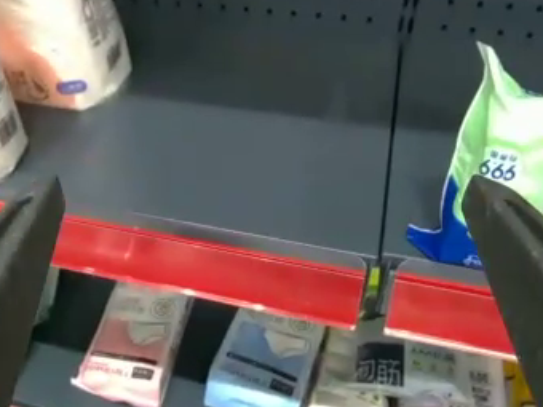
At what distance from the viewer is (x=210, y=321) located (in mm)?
756

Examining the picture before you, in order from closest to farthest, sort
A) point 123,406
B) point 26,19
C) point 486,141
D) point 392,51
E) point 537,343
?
point 537,343 < point 486,141 < point 26,19 < point 392,51 < point 123,406

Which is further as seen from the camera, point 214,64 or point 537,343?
point 214,64

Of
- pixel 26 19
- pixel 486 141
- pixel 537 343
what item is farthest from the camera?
pixel 26 19

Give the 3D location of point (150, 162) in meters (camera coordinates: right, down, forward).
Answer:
(-0.092, -0.031, 0.389)

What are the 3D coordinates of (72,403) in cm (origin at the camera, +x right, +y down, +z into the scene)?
(-26.6, 26.7, 66.8)

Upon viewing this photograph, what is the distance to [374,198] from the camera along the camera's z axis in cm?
36.6

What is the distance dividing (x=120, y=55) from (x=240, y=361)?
0.432 meters

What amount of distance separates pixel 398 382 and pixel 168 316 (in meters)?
0.315

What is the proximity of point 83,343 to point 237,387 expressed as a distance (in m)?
0.236

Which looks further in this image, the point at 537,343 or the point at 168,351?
the point at 168,351

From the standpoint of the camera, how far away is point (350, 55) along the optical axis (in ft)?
1.625

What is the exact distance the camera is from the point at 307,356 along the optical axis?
707 mm

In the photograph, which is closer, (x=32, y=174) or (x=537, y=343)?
(x=537, y=343)

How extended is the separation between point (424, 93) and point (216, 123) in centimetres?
17.8

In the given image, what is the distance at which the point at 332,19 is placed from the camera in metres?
0.523

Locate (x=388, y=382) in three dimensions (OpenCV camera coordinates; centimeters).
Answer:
(14.3, 22.0, 65.1)

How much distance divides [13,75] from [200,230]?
22.3 centimetres

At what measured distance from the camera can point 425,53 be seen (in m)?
0.492

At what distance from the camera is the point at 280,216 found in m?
0.351

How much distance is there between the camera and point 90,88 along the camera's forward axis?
42.5 cm

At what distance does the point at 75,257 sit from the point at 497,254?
30.1 cm

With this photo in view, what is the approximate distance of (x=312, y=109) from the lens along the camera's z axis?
439mm
